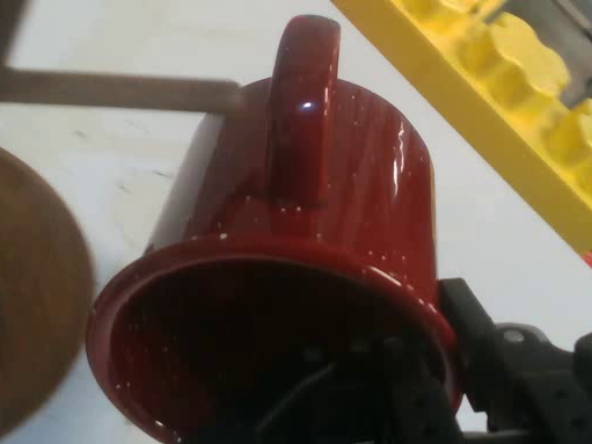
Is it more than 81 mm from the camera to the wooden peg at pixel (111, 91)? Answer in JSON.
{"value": true}
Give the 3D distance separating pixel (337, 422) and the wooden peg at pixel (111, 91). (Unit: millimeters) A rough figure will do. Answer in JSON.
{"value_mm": 109}
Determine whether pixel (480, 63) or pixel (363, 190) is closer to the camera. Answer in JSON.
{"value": "pixel (363, 190)"}
